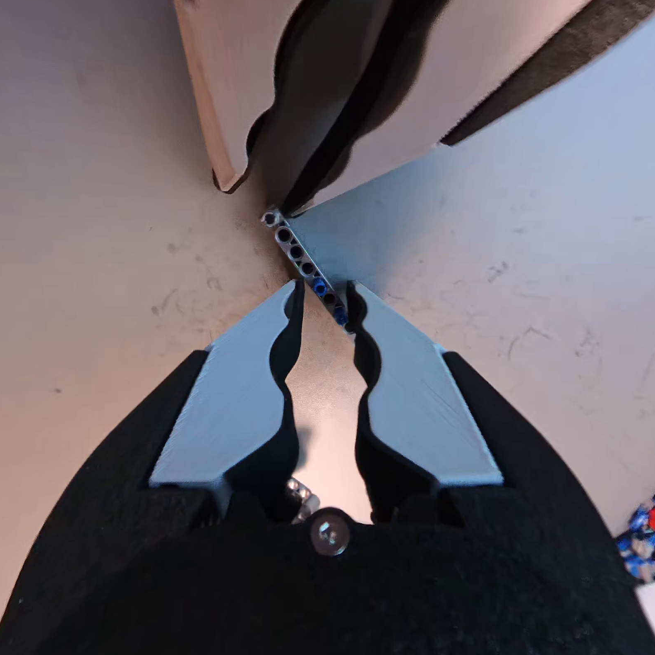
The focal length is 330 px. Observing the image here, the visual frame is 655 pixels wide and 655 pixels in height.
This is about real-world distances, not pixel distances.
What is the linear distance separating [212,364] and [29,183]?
115 millimetres

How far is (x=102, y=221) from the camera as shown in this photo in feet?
0.45

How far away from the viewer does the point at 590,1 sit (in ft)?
0.20

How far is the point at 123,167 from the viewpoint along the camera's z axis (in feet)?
0.43

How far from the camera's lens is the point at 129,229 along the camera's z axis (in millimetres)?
140

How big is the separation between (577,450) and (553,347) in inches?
3.07

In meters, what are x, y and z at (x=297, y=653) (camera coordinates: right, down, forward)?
(-0.004, 0.040, 0.041)

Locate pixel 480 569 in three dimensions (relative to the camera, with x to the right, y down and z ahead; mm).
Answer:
(22, 35, 49)

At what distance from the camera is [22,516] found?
0.618ft

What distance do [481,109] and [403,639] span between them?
10.7 cm

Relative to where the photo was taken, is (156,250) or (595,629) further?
(156,250)

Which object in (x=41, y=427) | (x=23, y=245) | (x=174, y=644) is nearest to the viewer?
(x=174, y=644)

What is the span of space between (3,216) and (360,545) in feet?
0.58

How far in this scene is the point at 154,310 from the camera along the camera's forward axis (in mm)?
153

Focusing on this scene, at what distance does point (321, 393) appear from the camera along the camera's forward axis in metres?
0.18

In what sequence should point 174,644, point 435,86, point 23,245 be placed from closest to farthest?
point 174,644
point 435,86
point 23,245

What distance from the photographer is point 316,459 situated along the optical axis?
19.2cm

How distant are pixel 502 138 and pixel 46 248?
0.647ft

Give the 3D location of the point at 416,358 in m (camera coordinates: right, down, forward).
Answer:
(0.025, 0.009, 0.094)

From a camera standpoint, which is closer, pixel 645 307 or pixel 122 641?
pixel 122 641

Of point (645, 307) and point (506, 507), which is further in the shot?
point (645, 307)

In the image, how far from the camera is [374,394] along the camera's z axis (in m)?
0.08

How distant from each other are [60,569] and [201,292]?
0.376 feet
